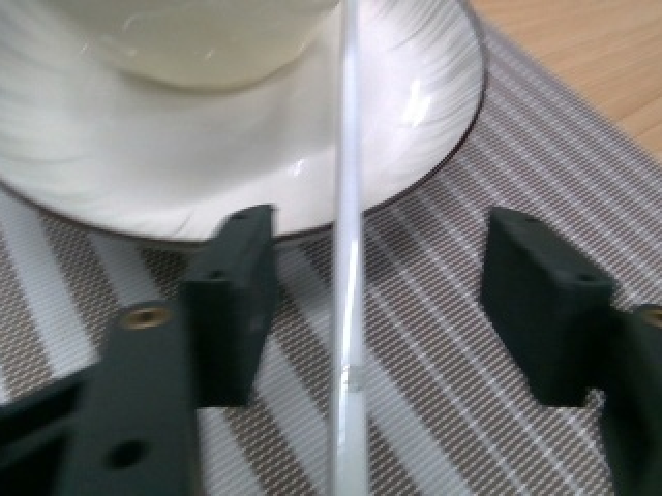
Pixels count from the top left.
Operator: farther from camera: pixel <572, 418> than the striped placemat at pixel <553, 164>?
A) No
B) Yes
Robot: A)
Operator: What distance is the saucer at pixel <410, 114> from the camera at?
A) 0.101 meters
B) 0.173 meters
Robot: B)
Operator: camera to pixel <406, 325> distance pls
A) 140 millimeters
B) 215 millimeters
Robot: A)
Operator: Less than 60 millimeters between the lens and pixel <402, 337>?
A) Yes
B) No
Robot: B)
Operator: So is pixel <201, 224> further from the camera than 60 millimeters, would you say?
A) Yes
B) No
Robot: A)
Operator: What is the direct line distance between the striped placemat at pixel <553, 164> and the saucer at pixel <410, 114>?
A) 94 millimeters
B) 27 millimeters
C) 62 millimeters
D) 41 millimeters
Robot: C)
